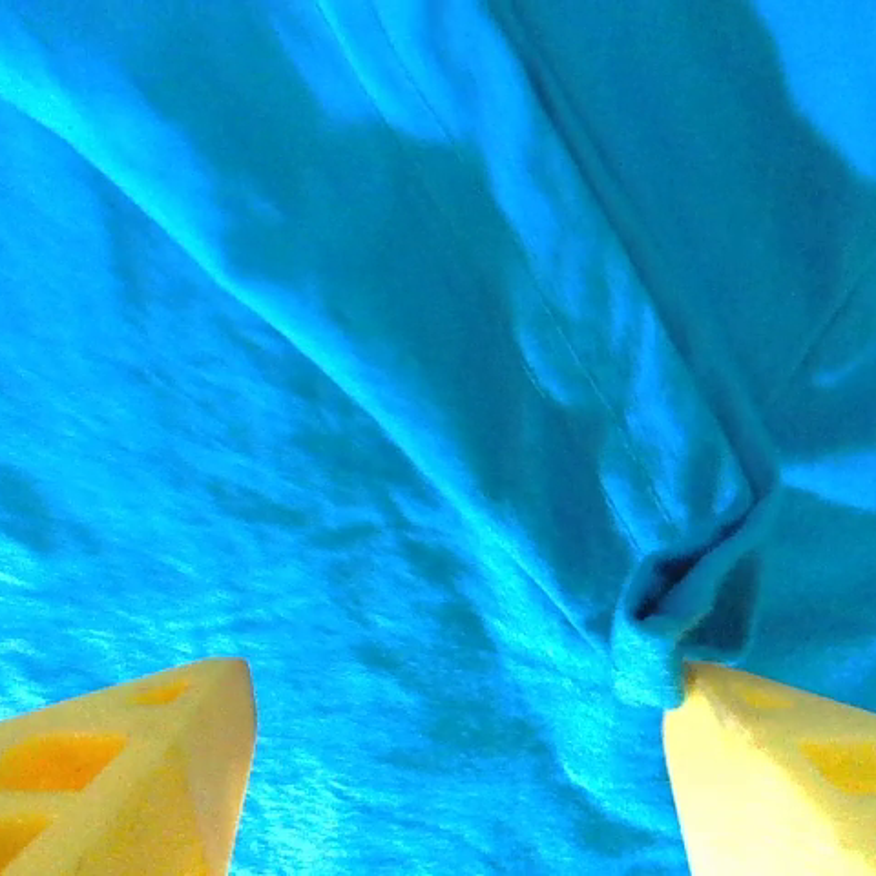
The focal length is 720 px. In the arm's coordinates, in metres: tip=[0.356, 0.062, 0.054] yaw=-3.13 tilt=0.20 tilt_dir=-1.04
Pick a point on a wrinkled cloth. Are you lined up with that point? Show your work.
Wrinkled cloth: pixel (418, 402)
Spot straight below the gripper: (479, 576)
Offset right in the picture ≈ -0.009 m
Offset up in the picture ≈ 0.033 m
Picture right, in the arm's axes = (cos(yaw), sin(yaw)) = (cos(-3.13), sin(-3.13)) = (-1.000, -0.012)
Picture up, in the arm's axes = (-sin(yaw), cos(yaw)) = (0.012, -1.000)
Move = offset right × picture right + offset up × picture up = -0.009 × (-1.000, -0.012) + 0.033 × (0.012, -1.000) = (0.009, -0.033) m
Target = tip + move = (0.356, 0.062) + (0.009, -0.033) = (0.365, 0.029) m
Length of the move = √(0.009² + (-0.033)²) = 0.034 m
Lined up (within 0.02 m)? 0.034 ≥ 0.02, so no
